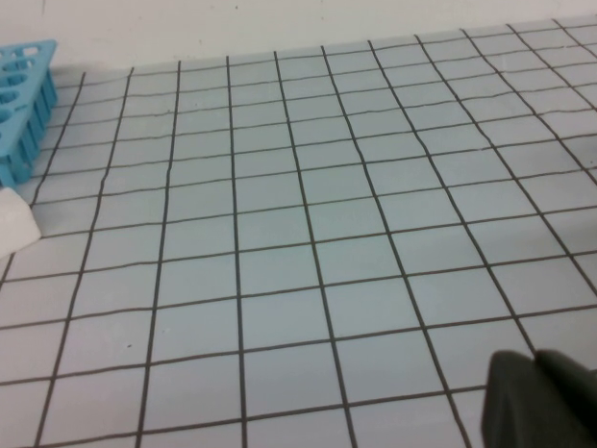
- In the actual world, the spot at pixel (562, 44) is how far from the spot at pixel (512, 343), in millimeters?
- Close to 352 millimeters.
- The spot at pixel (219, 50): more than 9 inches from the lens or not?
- yes
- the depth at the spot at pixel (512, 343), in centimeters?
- 28.1 centimeters.
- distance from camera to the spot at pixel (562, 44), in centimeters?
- I'd estimate 52.5 centimeters.
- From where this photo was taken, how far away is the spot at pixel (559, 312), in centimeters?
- Around 29.4 centimeters.
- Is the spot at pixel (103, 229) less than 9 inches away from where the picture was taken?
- no
